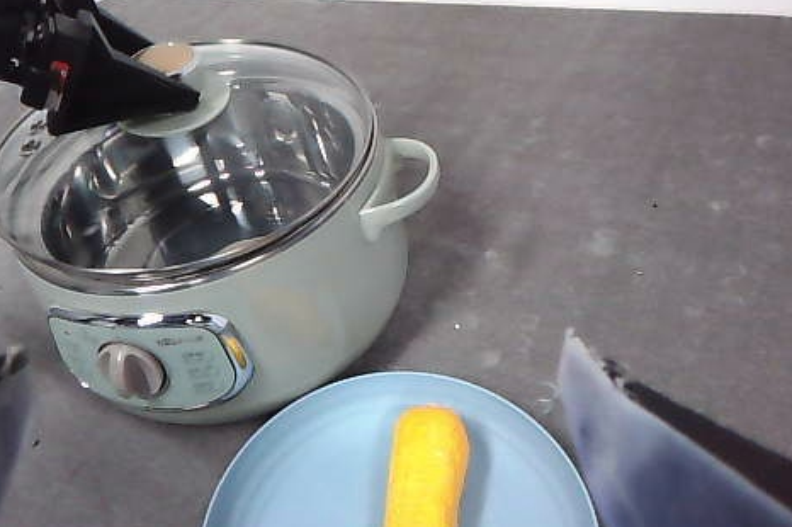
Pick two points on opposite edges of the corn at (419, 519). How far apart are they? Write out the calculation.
Real span: about 3.4 cm
Edge pixels: (386, 515), (455, 525)
Apparent span = sqrt((455 - 386)^2 + (525 - 515)^2) = 70 px
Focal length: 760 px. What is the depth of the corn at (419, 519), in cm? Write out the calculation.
Distance from the camera = focal length * real span / apparent span = 760 * 3.4 / 70 = 36.9 cm
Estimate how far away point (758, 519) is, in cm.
8.6
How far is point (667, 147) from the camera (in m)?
0.59
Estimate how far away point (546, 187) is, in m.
0.58
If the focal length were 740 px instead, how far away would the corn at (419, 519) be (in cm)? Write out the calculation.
Distance from the camera = focal length * real span / apparent span = 740 * 3.4 / 70 = 35.9 cm
